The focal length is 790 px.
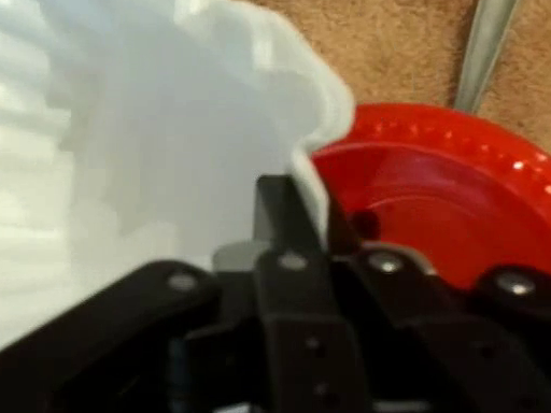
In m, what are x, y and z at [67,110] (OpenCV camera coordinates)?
(-0.054, -0.025, 0.198)

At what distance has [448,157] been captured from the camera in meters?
0.25

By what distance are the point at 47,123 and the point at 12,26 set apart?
0.088 ft

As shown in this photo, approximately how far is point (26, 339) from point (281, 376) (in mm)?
35

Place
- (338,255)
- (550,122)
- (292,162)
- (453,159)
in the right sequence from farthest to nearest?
1. (550,122)
2. (453,159)
3. (292,162)
4. (338,255)

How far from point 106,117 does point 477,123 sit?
4.56 inches

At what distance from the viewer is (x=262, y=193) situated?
160mm

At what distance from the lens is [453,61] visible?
0.35 m

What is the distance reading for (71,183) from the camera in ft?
0.66

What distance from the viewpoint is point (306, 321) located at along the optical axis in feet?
0.35

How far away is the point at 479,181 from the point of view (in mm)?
259

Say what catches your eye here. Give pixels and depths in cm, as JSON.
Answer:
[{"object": "filters", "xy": [161, 131], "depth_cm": 18.7}, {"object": "bowl", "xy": [452, 209], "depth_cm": 30.9}]

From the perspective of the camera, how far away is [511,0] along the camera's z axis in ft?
1.15

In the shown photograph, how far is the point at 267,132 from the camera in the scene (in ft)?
0.56

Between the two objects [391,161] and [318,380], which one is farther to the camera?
[391,161]

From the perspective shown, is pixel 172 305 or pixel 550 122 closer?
pixel 172 305

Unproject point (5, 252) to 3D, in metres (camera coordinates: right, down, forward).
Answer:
(-0.069, 0.012, 0.196)

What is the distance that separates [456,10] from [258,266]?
26.1cm
